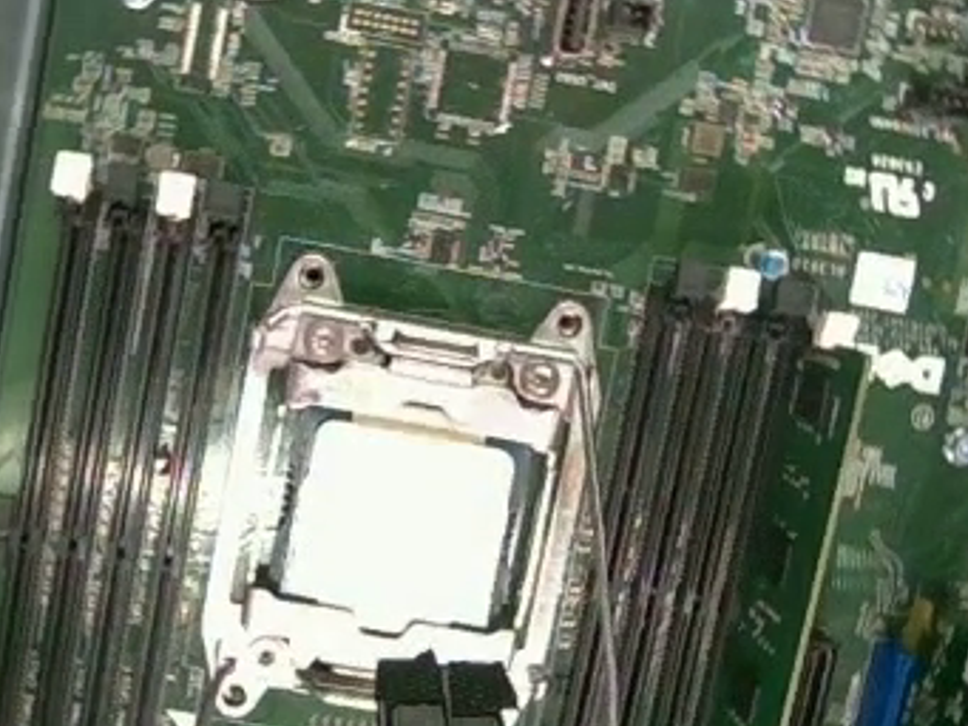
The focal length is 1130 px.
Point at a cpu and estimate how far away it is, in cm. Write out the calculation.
Position in the image: (396, 523)
Endpoints: (294, 509), (503, 551)
Span in the image = √((503 - 294)² + (551 - 509)²) = 213 px
Physical span ≈ 4.6 cm
Depth = focal length × physical span / span in the image = 1130 × 4.6 / 213 = 24.4 cm
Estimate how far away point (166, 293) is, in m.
0.24
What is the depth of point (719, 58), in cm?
24.4
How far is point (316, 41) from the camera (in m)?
0.24
